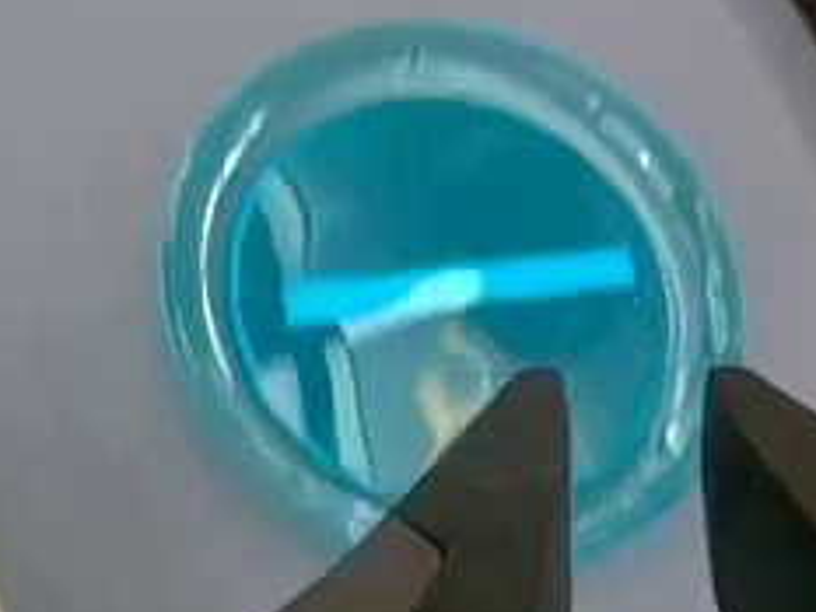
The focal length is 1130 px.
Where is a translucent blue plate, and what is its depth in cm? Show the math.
Location: (446, 232)
Edges: (162, 271), (739, 296)
Span in the image = sqrt((739 - 162)**2 + (296 - 271)**2) = 578 px
Real span ~ 16.4 cm
Distance = focal length * real span / span in the image = 1130 * 16.4 / 578 = 32.1 cm
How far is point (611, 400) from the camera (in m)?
0.313
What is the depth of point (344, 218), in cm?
31.5
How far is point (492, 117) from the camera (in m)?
0.342
